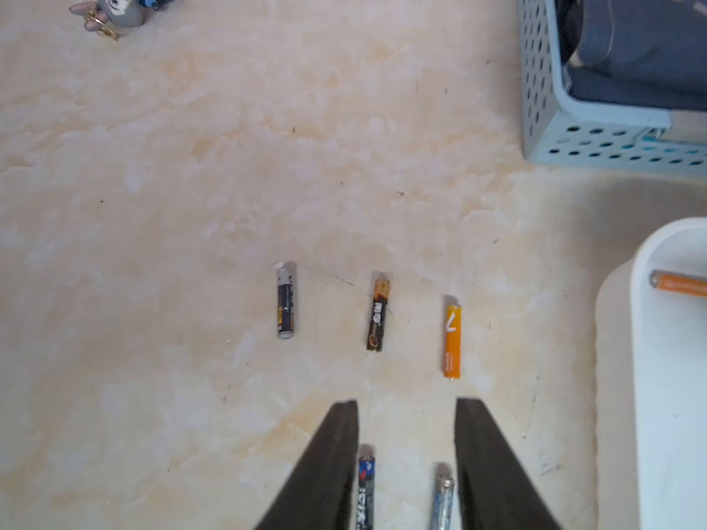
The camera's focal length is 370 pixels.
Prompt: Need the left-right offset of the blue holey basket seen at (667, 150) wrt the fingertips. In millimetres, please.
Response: 181 right

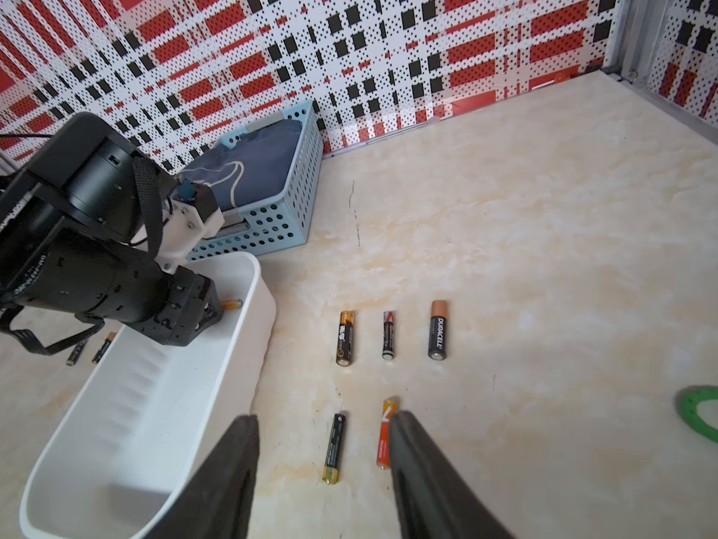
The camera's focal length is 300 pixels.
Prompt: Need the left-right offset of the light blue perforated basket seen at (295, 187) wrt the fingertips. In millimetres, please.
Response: 36 left

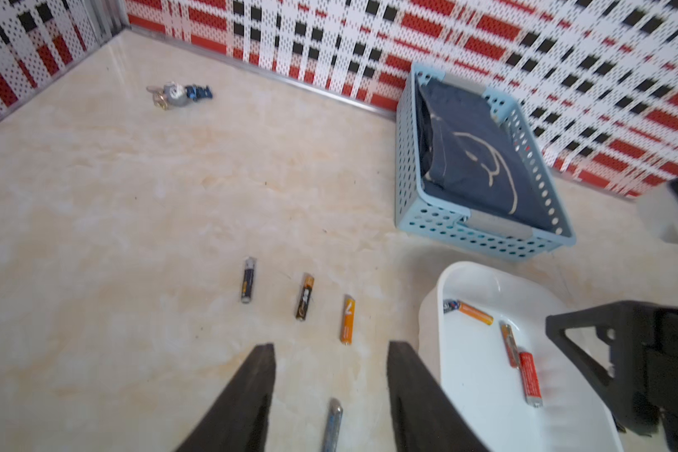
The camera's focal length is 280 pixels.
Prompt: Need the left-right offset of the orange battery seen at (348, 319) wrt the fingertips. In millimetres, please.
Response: 19 right

